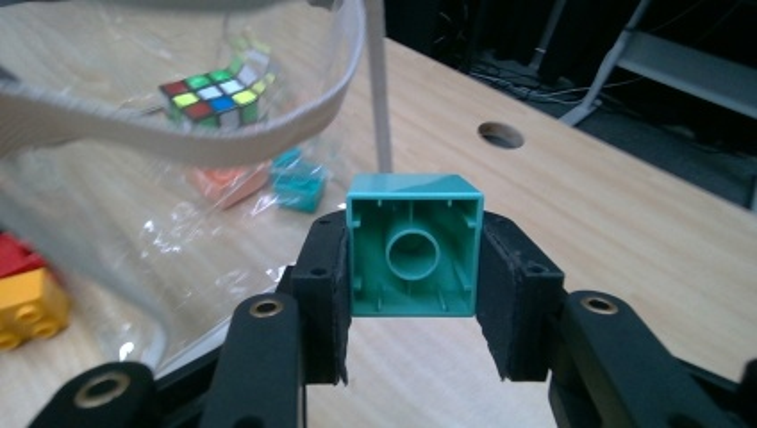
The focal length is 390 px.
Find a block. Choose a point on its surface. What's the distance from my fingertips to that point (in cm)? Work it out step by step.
Where the fingertips would meet: at (408, 244), depth ≈ 11.2 cm
Block: at (34, 304), depth ≈ 19.3 cm
Forward = object depth − fingertip depth = 19.3 − 11.2 = 8.1 cm
Right of the fingertips ≈ -18.1 cm
Down from the fingertips ≈ 3.6 cm
Total distance = √(forward² + right² + down²) = √(8.1² + (-18.1)² + 3.6²) = 20.2 cm
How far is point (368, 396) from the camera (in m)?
0.209
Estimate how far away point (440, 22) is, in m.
1.730
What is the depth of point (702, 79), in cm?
151.2
